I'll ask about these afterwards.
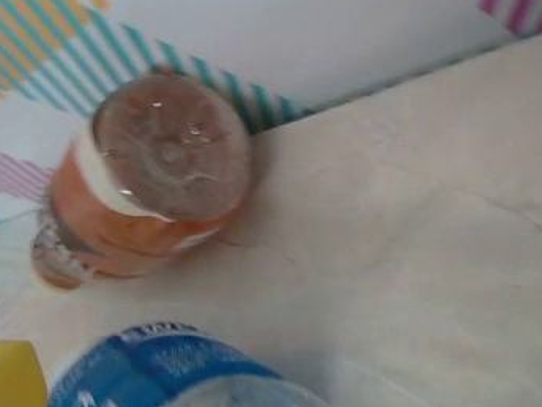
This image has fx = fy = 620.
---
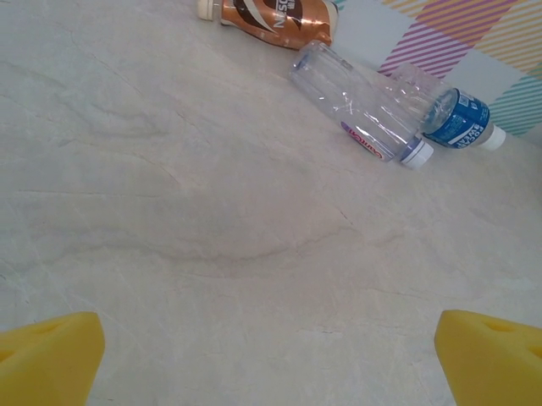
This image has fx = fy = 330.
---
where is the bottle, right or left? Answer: Right
